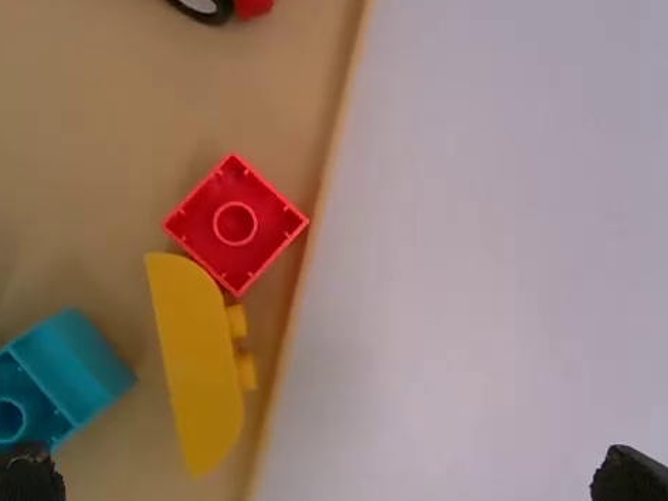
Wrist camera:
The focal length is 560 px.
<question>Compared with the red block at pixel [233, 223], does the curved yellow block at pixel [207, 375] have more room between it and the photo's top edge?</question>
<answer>Yes.</answer>
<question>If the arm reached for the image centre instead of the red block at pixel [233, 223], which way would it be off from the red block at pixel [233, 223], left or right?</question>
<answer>Right.</answer>
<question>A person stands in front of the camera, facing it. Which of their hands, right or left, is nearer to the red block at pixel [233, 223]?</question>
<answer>Right.</answer>
